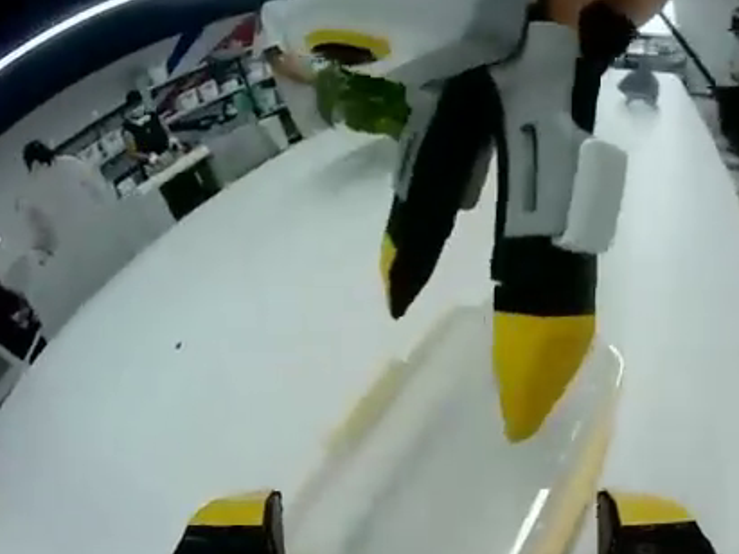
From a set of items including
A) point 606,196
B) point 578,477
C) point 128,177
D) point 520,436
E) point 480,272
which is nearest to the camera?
point 606,196

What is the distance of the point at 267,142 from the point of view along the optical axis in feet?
7.726

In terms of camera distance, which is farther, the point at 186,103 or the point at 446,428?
the point at 186,103

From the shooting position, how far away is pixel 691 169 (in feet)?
1.309

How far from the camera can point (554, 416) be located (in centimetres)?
20.9

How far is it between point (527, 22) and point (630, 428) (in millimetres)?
223

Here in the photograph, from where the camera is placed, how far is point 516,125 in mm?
100

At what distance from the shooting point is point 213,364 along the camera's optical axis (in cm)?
37.5

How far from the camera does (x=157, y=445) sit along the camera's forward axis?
0.998 ft

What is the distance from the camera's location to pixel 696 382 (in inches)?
7.04

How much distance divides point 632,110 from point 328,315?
838 millimetres

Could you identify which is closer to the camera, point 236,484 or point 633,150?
point 236,484

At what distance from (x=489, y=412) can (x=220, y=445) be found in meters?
0.220

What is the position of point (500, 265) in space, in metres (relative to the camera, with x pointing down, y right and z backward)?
(-0.004, 0.039, -0.110)

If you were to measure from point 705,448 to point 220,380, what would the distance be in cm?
40.5

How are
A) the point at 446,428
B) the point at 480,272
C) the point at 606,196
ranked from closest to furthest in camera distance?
the point at 606,196
the point at 446,428
the point at 480,272

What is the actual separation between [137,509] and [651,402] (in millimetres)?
419

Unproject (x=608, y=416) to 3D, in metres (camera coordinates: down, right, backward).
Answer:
(0.086, 0.147, -0.192)

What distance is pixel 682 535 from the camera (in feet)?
0.163

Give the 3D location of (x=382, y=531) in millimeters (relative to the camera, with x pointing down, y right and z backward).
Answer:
(146, 1, -186)

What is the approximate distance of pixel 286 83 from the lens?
1.393m

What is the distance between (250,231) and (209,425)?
16.47 inches

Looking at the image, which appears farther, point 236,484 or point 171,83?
point 171,83
